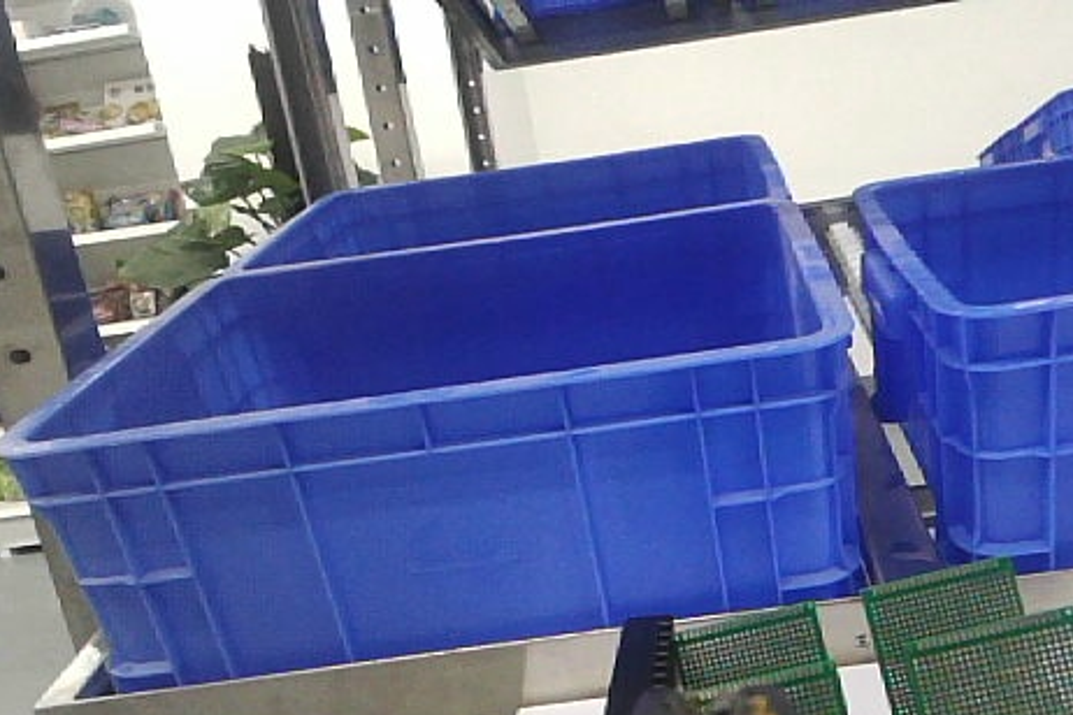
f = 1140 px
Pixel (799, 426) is 0.132 meters above the work surface.
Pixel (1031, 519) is 0.062 meters above the work surface.
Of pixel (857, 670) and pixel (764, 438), pixel (764, 438) is higher.
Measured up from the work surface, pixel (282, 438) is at 0.162 meters.
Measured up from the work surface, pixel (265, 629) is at 0.059 meters.
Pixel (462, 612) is 0.053 meters above the work surface.
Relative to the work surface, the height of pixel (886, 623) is 0.083 meters.
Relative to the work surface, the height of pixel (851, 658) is 0.000 meters.
